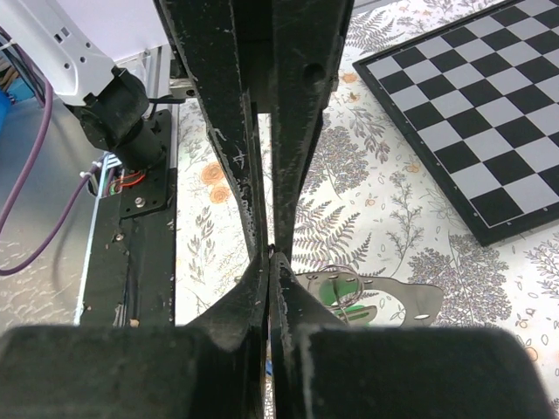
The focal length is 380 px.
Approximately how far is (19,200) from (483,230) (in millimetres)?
658

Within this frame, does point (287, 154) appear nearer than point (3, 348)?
No

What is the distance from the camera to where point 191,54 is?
116mm

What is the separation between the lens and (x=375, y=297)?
0.373 m

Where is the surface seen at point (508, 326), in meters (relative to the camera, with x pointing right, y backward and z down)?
(0.200, -0.330, 0.102)

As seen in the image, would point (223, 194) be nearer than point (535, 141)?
No

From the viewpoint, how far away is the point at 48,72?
0.398 metres

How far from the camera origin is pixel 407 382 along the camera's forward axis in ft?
0.102

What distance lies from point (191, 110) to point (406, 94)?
0.329m

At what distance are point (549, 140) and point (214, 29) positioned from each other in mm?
412

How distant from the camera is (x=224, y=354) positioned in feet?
0.139

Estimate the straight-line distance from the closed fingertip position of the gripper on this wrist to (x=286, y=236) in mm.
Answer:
11

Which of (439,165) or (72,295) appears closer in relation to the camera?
(439,165)

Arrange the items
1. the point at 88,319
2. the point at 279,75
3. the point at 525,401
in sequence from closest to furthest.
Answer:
the point at 525,401
the point at 279,75
the point at 88,319

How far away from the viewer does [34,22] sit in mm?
357

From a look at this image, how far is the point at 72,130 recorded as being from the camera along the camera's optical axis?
0.662 meters

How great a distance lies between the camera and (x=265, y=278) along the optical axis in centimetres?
11.3

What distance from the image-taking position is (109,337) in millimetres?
33

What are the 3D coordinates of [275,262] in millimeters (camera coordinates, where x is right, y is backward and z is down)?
(-2, -130, 18)

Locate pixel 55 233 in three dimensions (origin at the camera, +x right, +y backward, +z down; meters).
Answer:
(-0.320, -0.528, 0.034)

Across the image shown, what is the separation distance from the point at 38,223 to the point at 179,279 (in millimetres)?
275

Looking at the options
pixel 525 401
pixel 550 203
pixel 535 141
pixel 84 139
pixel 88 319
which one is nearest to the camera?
pixel 525 401

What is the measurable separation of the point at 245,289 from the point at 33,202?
614 mm

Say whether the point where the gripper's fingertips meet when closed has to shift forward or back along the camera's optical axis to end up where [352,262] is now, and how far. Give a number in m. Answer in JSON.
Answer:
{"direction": "forward", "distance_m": 0.250}

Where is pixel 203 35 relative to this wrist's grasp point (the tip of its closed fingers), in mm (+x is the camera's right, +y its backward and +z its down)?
(-19, 37, -72)

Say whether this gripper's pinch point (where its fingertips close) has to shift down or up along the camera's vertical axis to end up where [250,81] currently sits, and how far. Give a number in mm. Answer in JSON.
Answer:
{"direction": "up", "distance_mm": 64}

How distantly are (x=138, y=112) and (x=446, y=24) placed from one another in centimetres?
43.8
